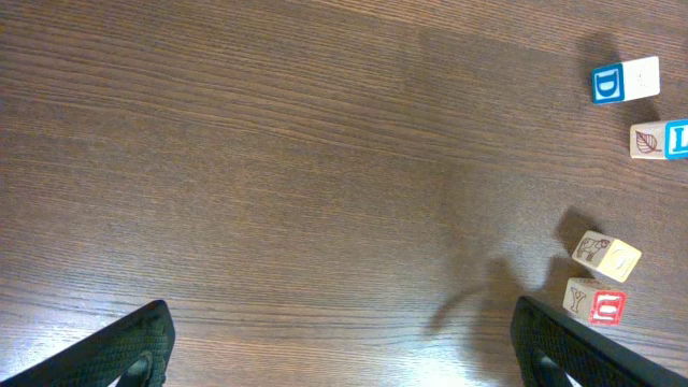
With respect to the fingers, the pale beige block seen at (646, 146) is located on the right.
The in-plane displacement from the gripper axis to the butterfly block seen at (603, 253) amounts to 21.9cm right and 10.1cm down.
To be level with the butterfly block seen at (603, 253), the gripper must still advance 17.1cm.
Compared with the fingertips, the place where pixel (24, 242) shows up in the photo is higher.
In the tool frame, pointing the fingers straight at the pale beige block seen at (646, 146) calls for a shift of 25.9cm right and 2.2cm down.
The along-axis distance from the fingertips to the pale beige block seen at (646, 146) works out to 21.5cm.
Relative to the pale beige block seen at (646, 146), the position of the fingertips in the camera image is lower.
